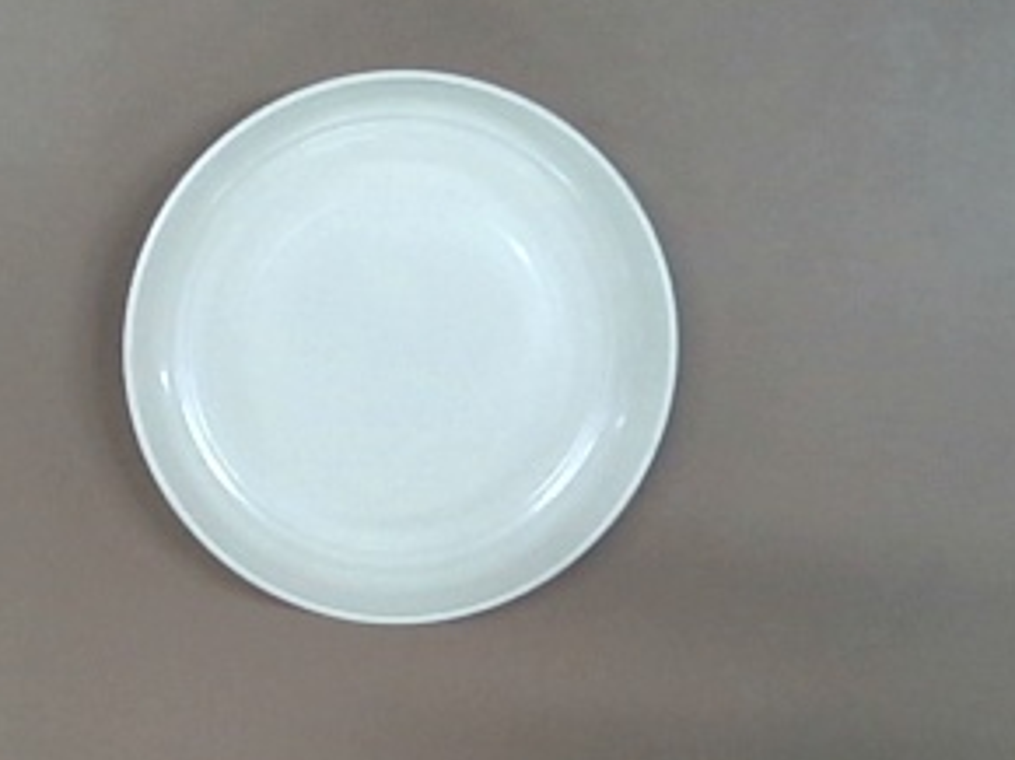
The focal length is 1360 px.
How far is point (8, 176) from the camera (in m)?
0.494
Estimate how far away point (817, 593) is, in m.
0.529
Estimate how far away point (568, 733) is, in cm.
53.7
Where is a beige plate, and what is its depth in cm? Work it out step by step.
Position in the image: (400, 344)
Opposite edges: (127, 403), (673, 293)
Span in pixels = sqrt((673 - 127)^2 + (403 - 293)^2) = 557 px
Real span: about 20.1 cm
Distance from the camera = focal length * real span / span in pixels = 1360 * 20.1 / 557 = 49.1 cm
